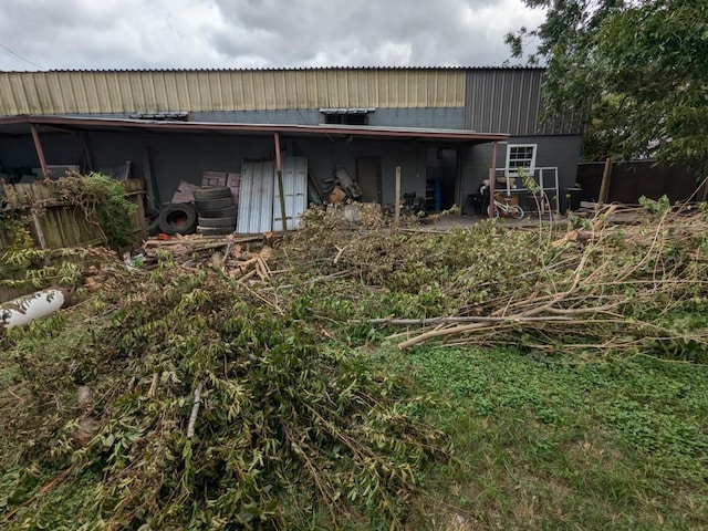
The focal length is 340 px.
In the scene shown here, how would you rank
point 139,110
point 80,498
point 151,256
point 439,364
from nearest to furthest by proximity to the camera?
point 80,498 → point 439,364 → point 151,256 → point 139,110

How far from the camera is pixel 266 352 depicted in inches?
87.2

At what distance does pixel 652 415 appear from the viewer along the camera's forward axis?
2.32 metres

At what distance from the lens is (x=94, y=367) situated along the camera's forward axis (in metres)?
2.45

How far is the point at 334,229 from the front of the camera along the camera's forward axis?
550 cm

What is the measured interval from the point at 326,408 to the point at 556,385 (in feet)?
6.10

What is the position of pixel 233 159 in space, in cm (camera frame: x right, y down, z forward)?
(-335, -295, 946)

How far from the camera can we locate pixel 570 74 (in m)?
8.71

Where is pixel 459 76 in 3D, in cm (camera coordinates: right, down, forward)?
(331, -591, 1062)

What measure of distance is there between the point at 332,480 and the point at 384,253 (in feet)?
11.5

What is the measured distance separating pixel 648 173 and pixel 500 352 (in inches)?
397

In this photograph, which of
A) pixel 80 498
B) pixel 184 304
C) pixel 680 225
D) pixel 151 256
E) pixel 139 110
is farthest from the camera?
pixel 139 110

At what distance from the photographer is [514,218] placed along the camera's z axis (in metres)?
9.84

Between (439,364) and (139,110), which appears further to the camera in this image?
(139,110)

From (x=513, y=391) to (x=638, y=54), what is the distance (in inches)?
264

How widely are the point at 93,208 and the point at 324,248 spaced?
3.90 m

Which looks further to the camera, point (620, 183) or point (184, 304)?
point (620, 183)

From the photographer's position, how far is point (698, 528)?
160 centimetres

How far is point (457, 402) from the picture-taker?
2.51 metres

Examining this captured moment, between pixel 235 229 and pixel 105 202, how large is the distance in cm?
271

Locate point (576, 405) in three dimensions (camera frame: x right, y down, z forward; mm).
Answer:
(1616, 1014, 2457)

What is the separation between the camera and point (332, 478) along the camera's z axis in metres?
1.84

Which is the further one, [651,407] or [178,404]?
[651,407]
